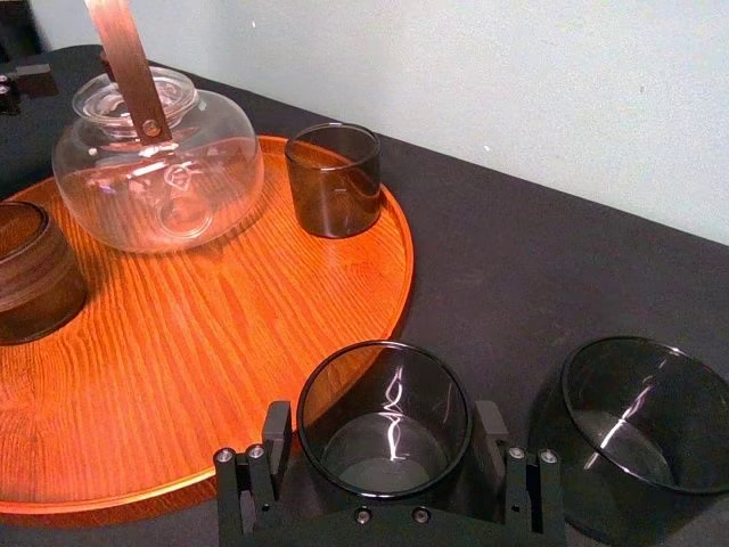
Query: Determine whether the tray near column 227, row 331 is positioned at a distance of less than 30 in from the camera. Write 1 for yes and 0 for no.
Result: 1
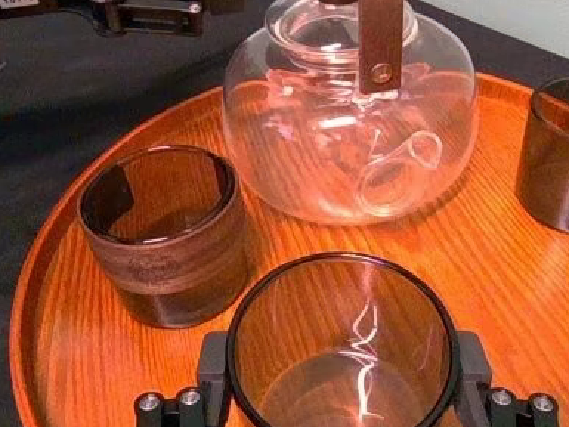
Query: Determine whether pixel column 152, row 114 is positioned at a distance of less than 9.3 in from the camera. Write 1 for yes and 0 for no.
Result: 0
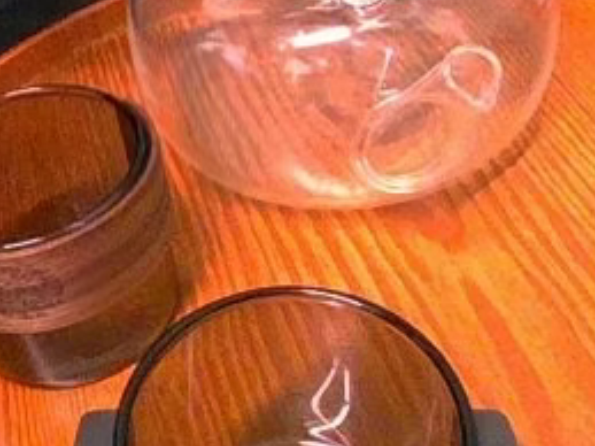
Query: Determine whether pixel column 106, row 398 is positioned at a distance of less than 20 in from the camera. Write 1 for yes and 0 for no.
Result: 1
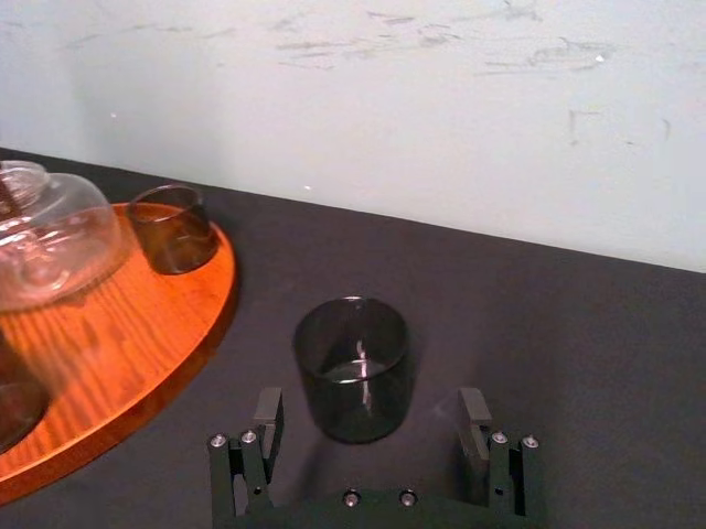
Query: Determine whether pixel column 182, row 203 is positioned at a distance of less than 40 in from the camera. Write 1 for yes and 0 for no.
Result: 1
